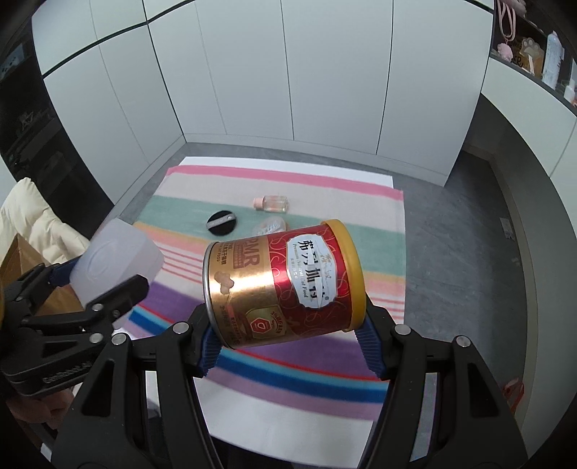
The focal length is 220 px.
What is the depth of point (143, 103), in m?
1.018
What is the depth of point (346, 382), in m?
0.229
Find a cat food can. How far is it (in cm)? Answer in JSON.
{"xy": [281, 284], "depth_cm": 7.9}
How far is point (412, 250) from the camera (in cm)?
83.4
